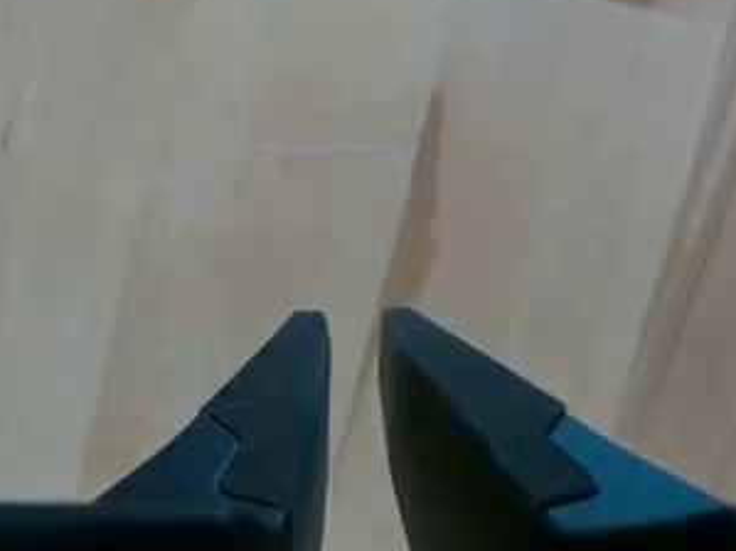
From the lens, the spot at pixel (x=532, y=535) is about 2.4 inches away.
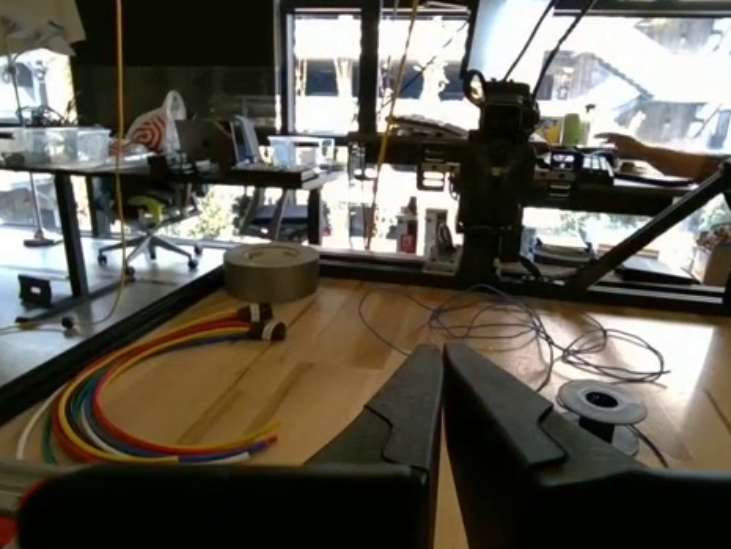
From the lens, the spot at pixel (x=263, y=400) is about 18.0 inches away.
